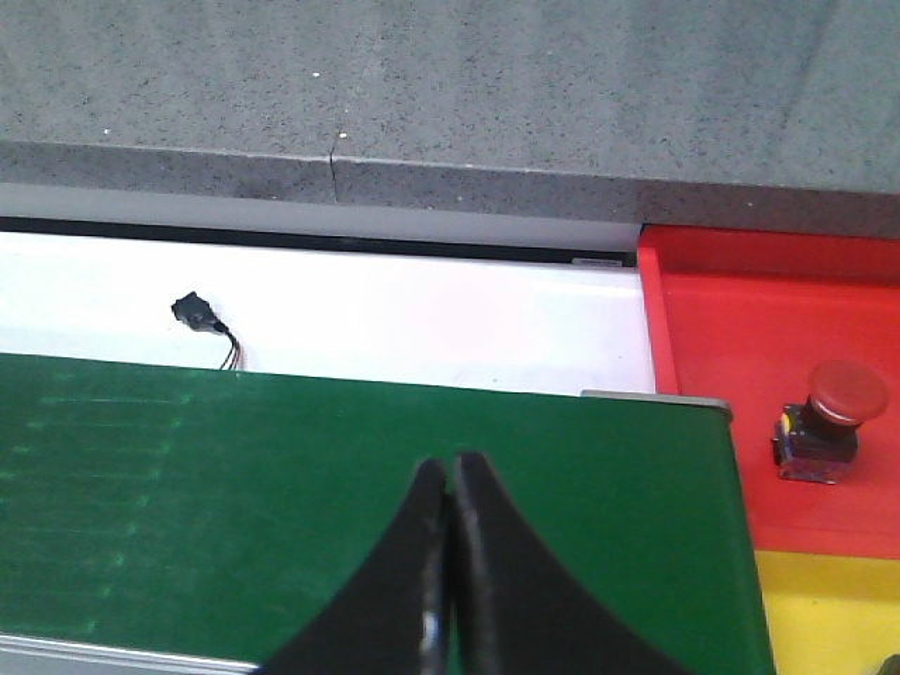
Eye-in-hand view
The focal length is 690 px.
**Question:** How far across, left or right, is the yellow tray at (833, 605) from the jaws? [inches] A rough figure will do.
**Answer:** Right: 8 in

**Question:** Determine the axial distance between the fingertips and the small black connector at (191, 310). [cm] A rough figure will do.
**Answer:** ~37 cm

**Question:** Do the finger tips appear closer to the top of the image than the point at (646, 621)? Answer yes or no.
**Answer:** Yes

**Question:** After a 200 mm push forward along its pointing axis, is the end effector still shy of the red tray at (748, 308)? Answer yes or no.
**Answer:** Yes

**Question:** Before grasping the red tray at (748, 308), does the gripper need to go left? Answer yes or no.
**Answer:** No

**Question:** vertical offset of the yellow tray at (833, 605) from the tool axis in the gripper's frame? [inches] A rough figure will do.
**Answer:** Down: 8 in

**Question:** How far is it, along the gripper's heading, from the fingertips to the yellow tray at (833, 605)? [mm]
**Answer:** ~182 mm

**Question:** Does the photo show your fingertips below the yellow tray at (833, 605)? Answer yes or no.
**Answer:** No

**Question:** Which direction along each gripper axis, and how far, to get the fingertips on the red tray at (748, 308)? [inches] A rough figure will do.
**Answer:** Right: 8 in / down: 4 in / forward: 14 in

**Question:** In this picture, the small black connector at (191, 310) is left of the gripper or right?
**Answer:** Left

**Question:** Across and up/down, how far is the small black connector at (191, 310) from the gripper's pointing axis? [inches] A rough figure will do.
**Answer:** Left: 7 in / down: 4 in

